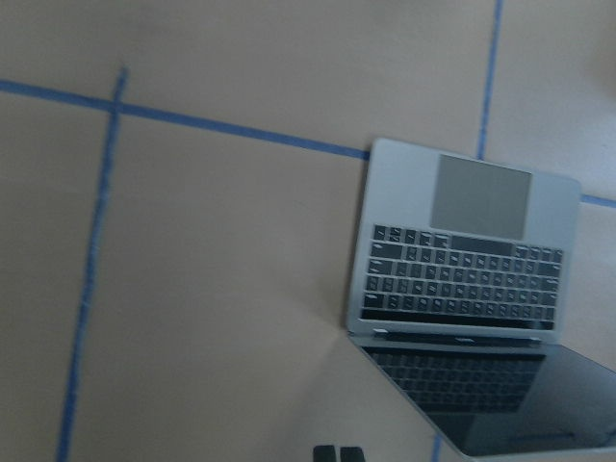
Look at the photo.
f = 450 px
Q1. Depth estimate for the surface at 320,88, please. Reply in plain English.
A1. Seen from the camera, the surface at 320,88 lies at a depth of 0.467 m.

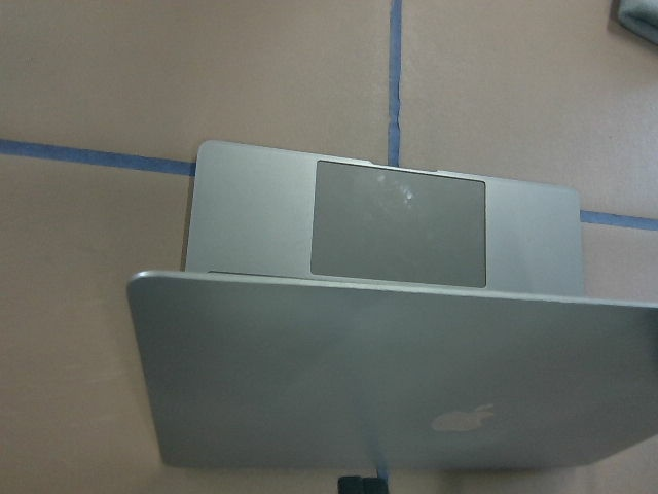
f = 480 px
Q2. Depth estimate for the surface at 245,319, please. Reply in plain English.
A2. Seen from the camera, the surface at 245,319 lies at a depth of 0.174 m.

